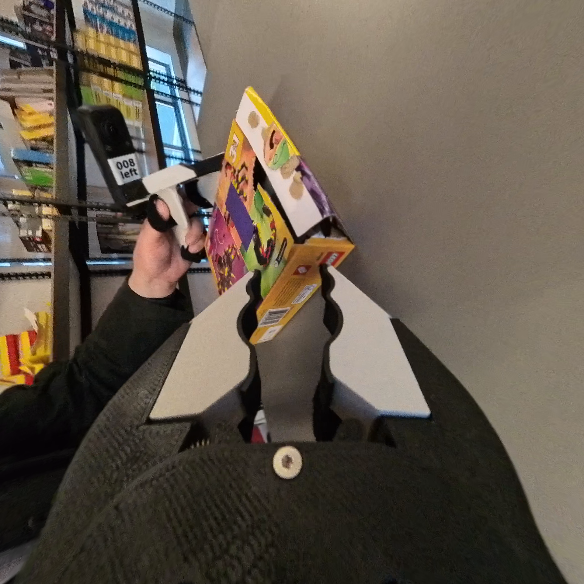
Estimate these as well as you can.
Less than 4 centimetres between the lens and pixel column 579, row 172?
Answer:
Nope.
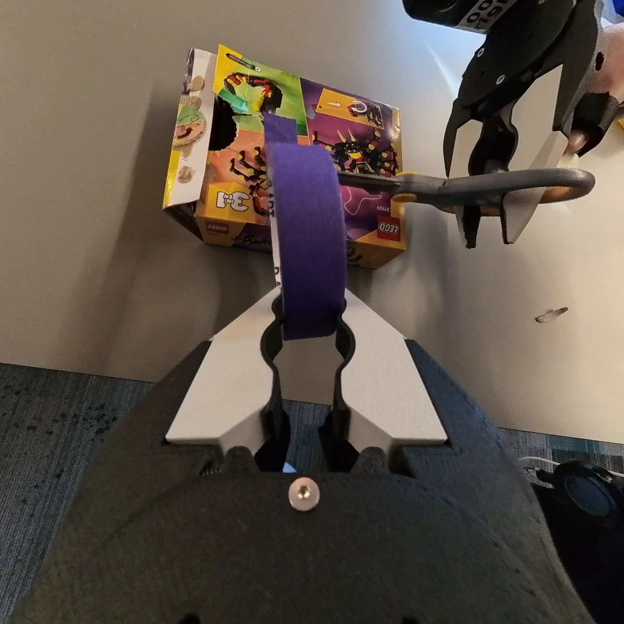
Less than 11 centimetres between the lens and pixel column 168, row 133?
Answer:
Nope.
